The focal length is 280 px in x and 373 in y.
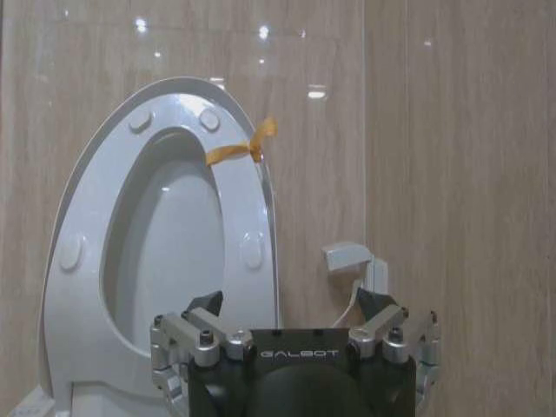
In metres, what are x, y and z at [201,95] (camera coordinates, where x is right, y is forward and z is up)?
(-0.165, 0.587, 0.182)

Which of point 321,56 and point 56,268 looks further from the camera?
point 321,56

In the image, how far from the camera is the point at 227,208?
1.580 ft

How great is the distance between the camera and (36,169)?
2.548 feet

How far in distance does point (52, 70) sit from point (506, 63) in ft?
3.50

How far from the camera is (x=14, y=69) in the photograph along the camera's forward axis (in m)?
0.79

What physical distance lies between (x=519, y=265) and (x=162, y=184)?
58.5 centimetres

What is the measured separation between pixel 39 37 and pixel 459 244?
1.13 metres

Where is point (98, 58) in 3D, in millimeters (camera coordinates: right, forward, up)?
(-533, 812, 333)

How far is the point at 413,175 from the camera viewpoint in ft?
2.06

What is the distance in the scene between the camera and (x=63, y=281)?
430 millimetres

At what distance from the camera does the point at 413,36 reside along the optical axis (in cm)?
63.6

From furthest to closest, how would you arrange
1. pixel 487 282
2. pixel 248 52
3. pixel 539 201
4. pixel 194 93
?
1. pixel 248 52
2. pixel 194 93
3. pixel 487 282
4. pixel 539 201

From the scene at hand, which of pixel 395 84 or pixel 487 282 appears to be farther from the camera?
pixel 395 84

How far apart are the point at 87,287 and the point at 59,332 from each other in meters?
0.06

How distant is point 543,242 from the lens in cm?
33.2

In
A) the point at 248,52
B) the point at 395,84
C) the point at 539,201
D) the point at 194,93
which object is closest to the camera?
the point at 539,201

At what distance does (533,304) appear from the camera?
1.124 ft

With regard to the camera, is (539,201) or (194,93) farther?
(194,93)

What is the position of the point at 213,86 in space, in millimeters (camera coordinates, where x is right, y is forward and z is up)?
(-142, 589, 196)

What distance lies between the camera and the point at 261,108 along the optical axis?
83.3cm

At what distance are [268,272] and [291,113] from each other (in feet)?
1.58

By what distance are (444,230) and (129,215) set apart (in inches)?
22.93
